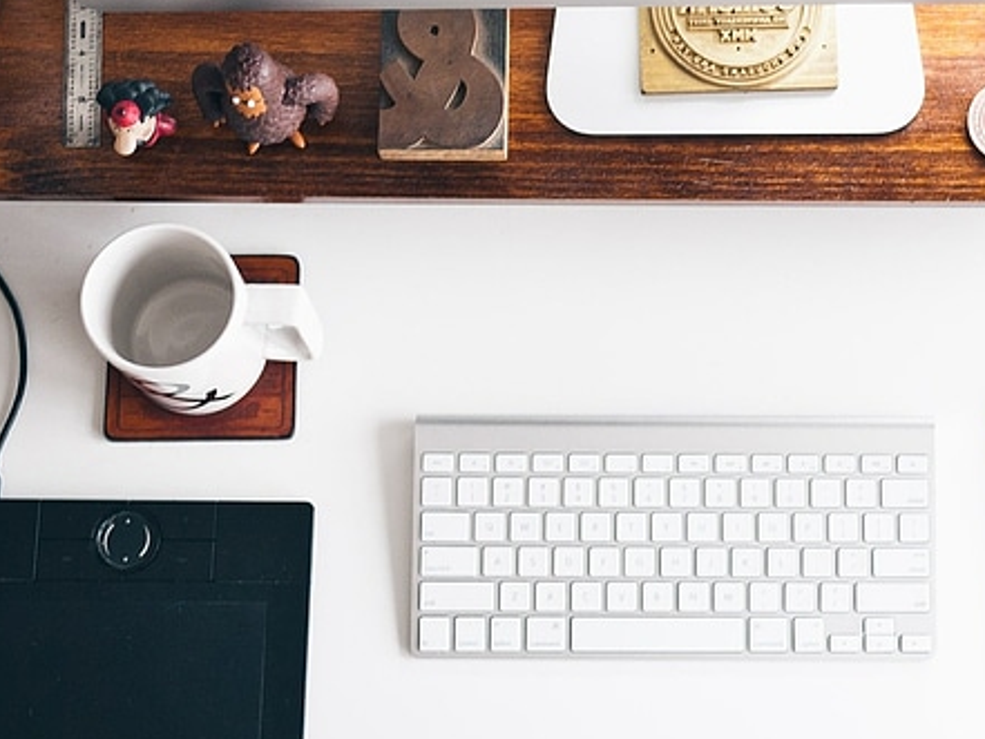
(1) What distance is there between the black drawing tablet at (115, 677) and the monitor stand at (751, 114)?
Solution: Approx. 444 millimeters.
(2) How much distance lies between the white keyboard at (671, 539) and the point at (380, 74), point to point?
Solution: Approx. 291 millimeters.
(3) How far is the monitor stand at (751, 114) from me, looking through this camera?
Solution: Approx. 1059 millimeters.
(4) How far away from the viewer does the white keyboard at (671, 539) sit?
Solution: Approx. 1114 millimeters.
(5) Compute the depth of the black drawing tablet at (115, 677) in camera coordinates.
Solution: Approx. 1088 millimeters.
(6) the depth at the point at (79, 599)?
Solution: Approx. 1094 millimeters.
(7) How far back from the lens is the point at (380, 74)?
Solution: Approx. 1053 millimeters.
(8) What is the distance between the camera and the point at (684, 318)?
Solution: Approx. 1142 millimeters.
